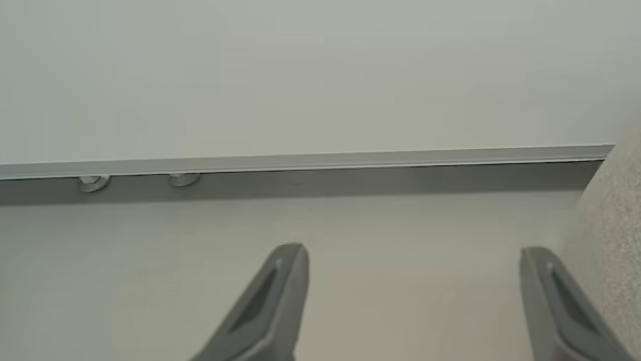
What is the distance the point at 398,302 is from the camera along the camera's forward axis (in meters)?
0.501

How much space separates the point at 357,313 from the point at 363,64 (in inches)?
9.09

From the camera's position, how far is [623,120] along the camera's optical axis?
1.600 ft

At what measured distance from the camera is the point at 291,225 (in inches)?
23.72

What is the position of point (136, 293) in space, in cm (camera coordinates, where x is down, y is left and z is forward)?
(11.6, 18.6, 56.5)

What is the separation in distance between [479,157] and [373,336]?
8.35 inches

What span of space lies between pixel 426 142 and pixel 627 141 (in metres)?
0.313

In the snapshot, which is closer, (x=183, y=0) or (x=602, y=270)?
(x=602, y=270)

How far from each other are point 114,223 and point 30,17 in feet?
0.798

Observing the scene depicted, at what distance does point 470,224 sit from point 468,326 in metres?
0.128

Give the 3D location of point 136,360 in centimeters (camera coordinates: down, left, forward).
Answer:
(16.7, 16.8, 50.4)

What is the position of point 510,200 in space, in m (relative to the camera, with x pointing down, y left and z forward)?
(0.023, -0.212, 0.576)

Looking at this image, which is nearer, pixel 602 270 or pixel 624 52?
pixel 602 270

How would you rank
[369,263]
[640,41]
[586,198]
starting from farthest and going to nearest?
[369,263]
[640,41]
[586,198]

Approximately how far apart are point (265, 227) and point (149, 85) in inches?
7.40

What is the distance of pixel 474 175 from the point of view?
61.7cm

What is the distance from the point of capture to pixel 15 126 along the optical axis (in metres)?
0.586

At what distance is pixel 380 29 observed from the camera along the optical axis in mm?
463

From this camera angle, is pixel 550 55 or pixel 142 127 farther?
pixel 142 127

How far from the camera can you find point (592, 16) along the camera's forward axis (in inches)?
16.85

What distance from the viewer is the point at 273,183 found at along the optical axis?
66.0cm

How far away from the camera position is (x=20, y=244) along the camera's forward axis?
0.647 meters

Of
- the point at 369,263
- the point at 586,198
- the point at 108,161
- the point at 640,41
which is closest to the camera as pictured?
the point at 586,198
